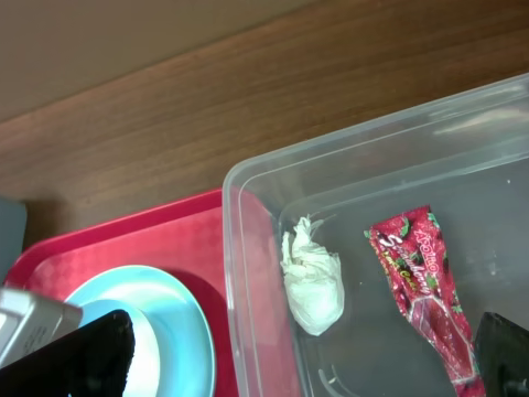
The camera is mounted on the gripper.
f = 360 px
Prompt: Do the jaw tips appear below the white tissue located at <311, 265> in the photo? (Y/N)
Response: Y.

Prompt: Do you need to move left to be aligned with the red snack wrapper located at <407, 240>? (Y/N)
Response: N

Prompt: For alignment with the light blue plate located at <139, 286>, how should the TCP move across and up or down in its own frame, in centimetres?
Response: Move 15.6cm to the left and 14.4cm down.

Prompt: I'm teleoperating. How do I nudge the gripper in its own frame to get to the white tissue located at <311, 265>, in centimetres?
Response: Move the gripper 0.4cm to the right, 9.0cm down and 15.6cm forward.

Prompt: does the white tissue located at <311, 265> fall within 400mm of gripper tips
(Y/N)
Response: Y

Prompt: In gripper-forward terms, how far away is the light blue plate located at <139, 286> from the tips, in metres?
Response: Around 0.197m to go.

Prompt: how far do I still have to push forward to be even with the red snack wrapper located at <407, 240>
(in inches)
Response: 6.7in forward.

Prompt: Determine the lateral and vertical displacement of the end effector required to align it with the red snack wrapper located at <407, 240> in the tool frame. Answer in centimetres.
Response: Shift 8.0cm to the right and 7.7cm down.

